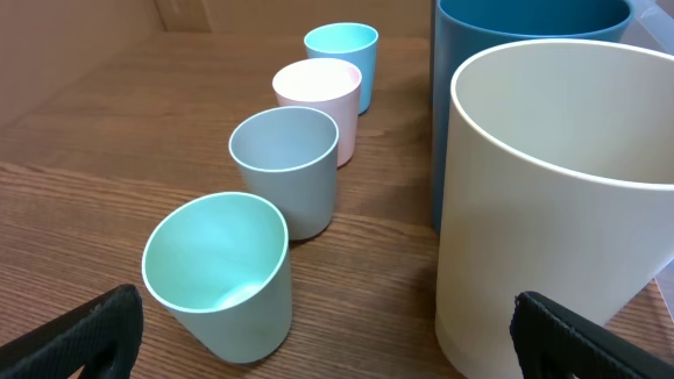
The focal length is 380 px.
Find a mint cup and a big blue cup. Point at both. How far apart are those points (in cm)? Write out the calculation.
Mint cup: at (217, 262), depth ≈ 24.2 cm
Big blue cup: at (498, 11), depth ≈ 23.1 cm
Gap in the image plane ≈ 23.6 cm
Depth gap = 24.2 - 23.1 = 1.1 cm
Total distance = sqrt(gap in the image plane^2 + depth gap^2) = sqrt(23.6^2 + 1.1^2) = 23.6 cm
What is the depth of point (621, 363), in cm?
6.2
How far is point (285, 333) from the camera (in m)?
0.232
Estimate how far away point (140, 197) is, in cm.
35.4
